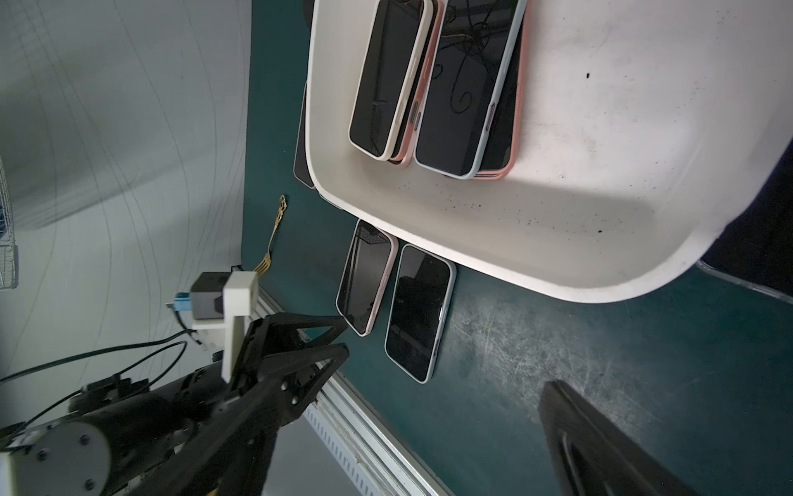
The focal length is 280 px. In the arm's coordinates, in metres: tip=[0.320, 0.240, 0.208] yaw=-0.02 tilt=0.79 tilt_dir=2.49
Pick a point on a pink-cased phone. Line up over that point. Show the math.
Pink-cased phone: at (494, 174)
Spot straight below the gripper: (544, 299)
Offset right in the image ~ -0.036 m
Offset up in the image ~ 0.102 m
Image right, in the arm's axes = (cos(yaw), sin(yaw)) = (cos(-0.02), sin(-0.02)) = (1.000, -0.020)
Image up, in the arm's axes = (-sin(yaw), cos(yaw)) = (0.020, 1.000)
Move = offset right * image right + offset up * image up = -0.036 * (1.000, -0.020) + 0.102 * (0.020, 1.000) = (-0.034, 0.103) m
Goal = tip + move = (0.320, 0.240) + (-0.034, 0.103) = (0.286, 0.343) m
Length of the move = sqrt((-0.034)**2 + 0.103**2) = 0.108 m
Lined up to begin with (within 0.02 m)? 0.108 >= 0.02, so no
